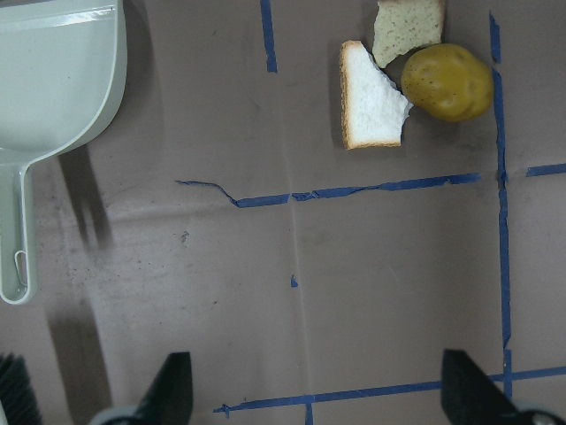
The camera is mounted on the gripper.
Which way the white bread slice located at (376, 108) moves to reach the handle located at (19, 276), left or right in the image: left.
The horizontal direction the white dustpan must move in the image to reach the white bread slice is right.
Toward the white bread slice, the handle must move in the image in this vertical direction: up.
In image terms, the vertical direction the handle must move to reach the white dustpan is up.
